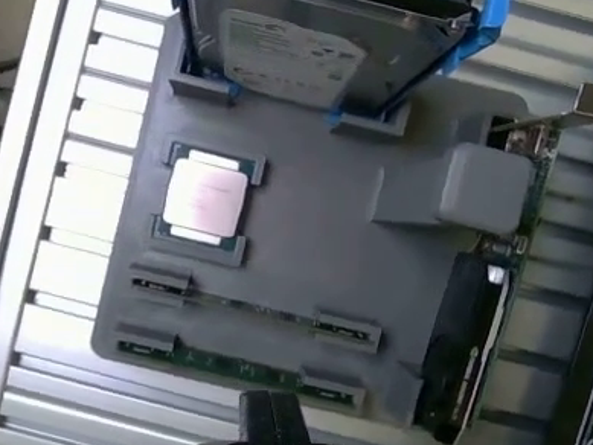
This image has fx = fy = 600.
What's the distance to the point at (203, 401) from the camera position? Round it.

Roughly 0.36 m.

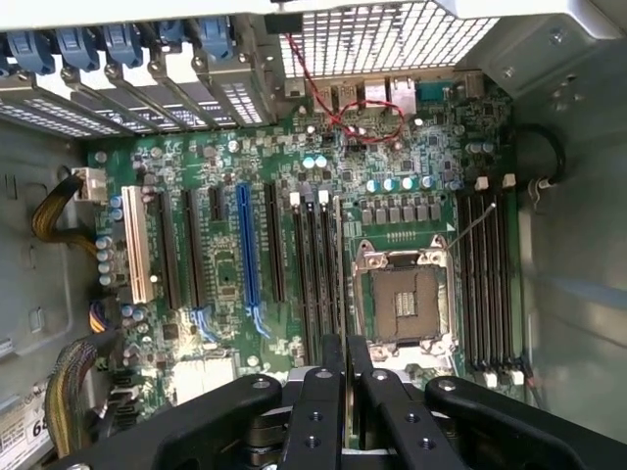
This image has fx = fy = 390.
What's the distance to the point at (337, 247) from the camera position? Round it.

Roughly 0.29 m.

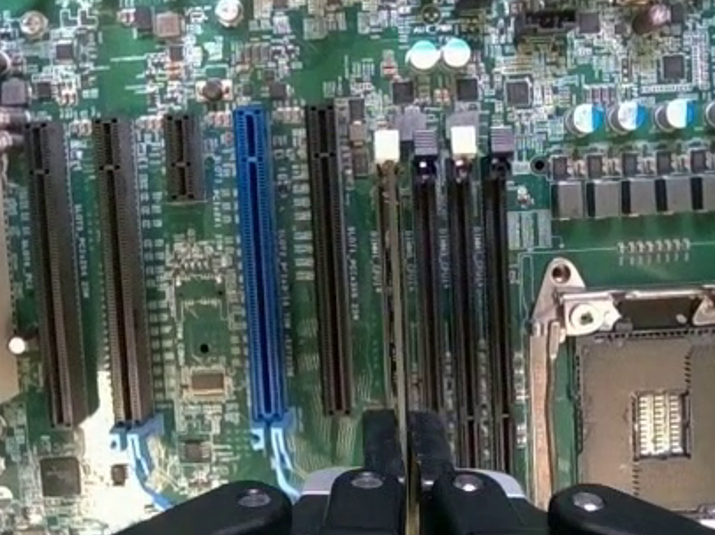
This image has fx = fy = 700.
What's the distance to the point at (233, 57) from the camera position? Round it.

Roughly 0.20 m.

